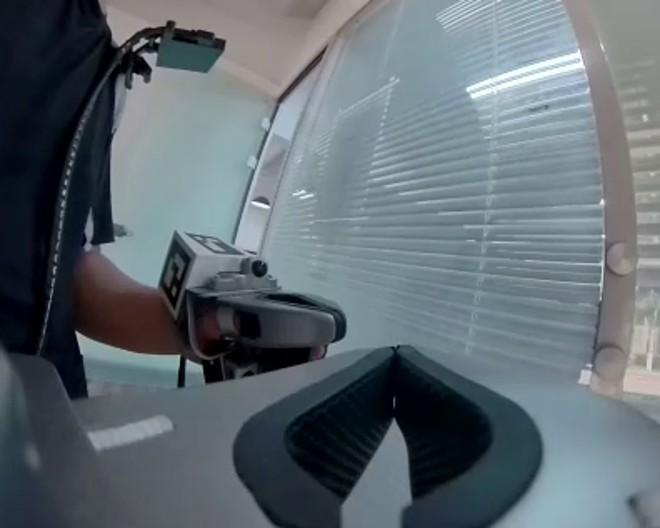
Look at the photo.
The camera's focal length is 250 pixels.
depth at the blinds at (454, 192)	344 millimeters
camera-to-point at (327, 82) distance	922 millimeters
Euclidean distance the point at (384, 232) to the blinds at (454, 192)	165 millimeters
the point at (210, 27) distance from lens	1519 millimeters
